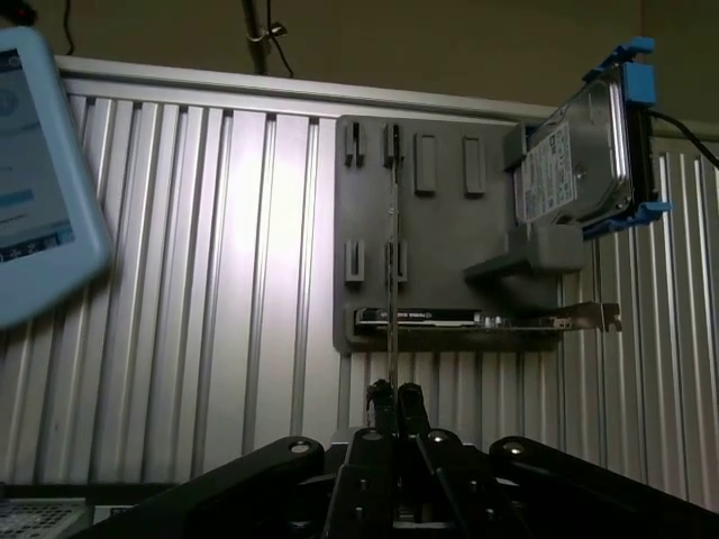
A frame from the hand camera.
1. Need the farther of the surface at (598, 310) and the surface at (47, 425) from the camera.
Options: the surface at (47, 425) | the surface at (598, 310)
the surface at (47, 425)
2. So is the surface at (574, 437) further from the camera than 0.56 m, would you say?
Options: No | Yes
No
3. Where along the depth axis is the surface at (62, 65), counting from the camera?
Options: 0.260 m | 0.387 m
0.387 m
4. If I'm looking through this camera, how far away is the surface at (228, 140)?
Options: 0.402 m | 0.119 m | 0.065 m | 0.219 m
0.402 m
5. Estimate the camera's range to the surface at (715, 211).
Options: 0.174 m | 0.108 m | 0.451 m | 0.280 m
0.451 m
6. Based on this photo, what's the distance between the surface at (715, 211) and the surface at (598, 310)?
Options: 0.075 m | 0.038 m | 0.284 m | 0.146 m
0.284 m
